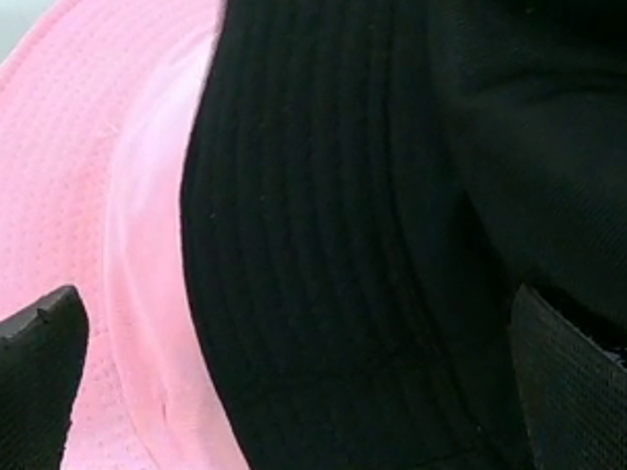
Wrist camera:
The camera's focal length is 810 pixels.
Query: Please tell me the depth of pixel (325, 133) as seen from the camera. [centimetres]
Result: 15.2
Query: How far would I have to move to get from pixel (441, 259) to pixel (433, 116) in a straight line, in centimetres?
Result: 2.6
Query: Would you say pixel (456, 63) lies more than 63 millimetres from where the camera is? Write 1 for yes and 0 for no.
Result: 1
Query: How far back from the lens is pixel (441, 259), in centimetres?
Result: 14.5
